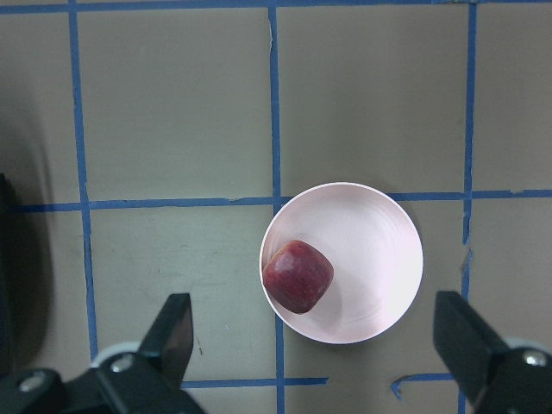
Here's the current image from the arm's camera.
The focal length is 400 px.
Input: Could you estimate the x, y, z coordinates of the apple relative to the camera? I'd like them in millimetres, and the axes are x right, y down, z forward.
Output: (16, 76, 433)
